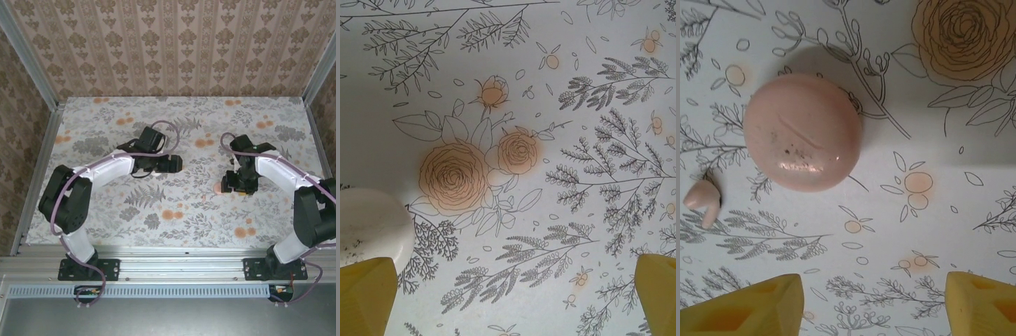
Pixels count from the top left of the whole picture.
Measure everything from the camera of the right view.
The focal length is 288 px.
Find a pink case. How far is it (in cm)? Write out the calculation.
Pixel: (803, 132)
Edges: (744, 132), (861, 132)
Span in pixels = 861 − 744 = 117 px
True span ≈ 4.8 cm
Distance = focal length × true span ÷ span in pixels = 288 × 4.8 ÷ 117 = 11.8 cm
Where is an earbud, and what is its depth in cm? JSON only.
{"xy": [703, 202], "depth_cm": 14.6}
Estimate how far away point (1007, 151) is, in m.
0.119
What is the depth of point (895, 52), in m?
0.110
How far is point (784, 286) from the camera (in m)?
0.079
